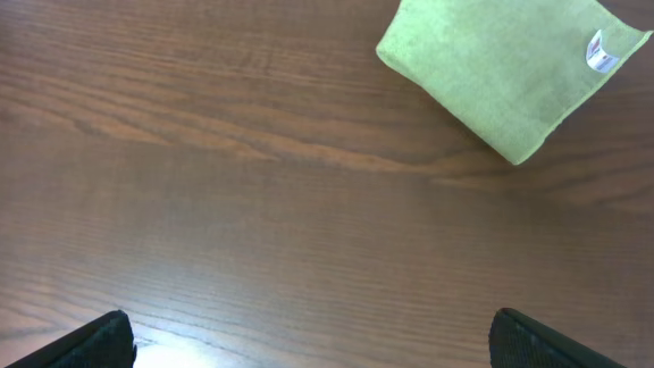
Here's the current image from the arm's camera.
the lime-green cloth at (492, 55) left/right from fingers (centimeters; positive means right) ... +17
